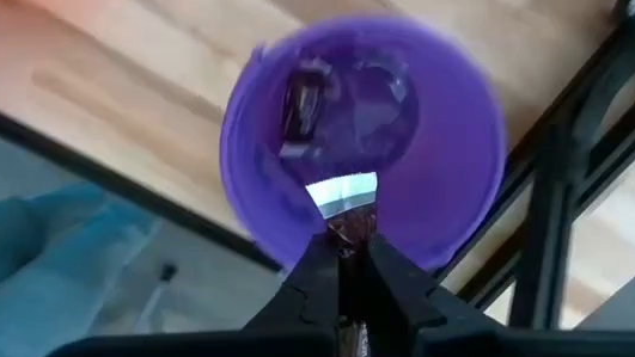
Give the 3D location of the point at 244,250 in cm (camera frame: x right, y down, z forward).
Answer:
(-6.8, 6.8, 36.4)

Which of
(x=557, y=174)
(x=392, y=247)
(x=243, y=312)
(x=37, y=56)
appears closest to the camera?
(x=392, y=247)

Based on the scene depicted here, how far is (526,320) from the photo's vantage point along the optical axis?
22.0cm

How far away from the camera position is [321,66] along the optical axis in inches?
10.24

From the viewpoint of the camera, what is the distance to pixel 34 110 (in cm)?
31.6

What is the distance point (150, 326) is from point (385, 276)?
1744mm

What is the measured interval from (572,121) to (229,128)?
0.235 metres

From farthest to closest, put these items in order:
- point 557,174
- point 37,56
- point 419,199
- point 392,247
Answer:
1. point 37,56
2. point 557,174
3. point 419,199
4. point 392,247

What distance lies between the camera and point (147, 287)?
1482 millimetres

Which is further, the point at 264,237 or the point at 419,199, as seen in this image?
the point at 419,199

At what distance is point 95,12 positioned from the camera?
0.286 metres

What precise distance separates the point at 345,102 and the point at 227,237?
0.172 metres

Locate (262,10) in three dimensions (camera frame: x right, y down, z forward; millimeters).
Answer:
(-40, -122, 282)

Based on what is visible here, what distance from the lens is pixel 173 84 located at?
305mm

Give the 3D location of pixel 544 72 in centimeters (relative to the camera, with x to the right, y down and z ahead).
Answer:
(17.3, -8.1, 29.3)

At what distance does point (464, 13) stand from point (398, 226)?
163 millimetres

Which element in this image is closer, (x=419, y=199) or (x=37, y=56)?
(x=419, y=199)

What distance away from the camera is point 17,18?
28.9 centimetres

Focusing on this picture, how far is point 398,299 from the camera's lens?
6.8 cm

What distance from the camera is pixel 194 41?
292 millimetres

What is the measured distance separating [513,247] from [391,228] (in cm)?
16.1

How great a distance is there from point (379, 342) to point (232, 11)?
10.53 inches

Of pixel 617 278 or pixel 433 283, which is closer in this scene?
pixel 433 283
